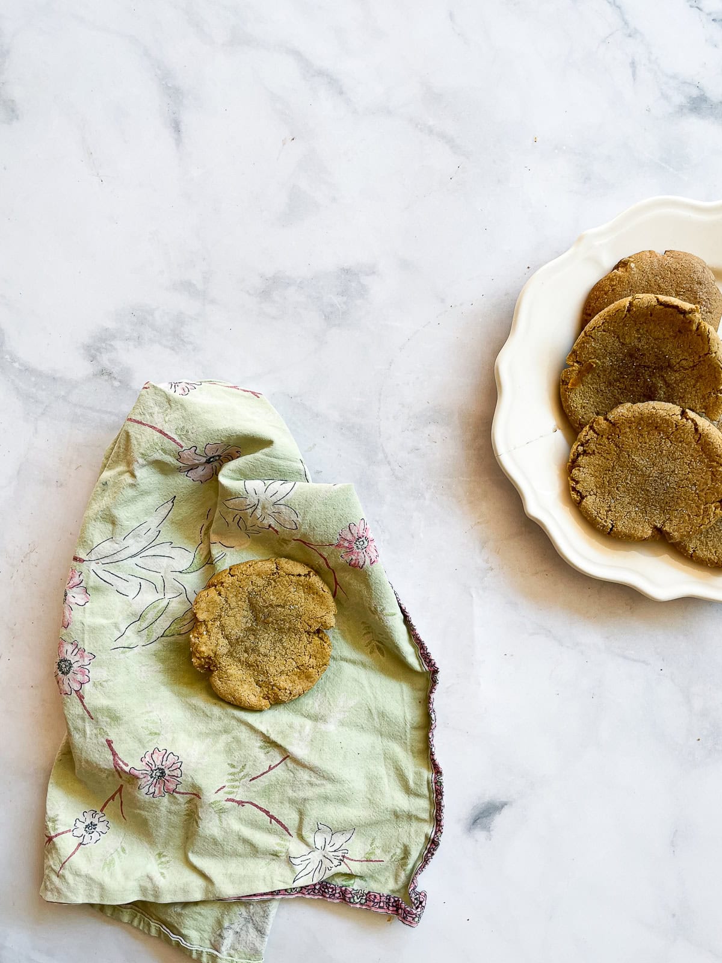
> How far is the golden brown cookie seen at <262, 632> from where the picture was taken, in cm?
That's 50.6 cm.
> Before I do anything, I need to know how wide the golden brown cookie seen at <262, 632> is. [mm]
83 mm, roughly.
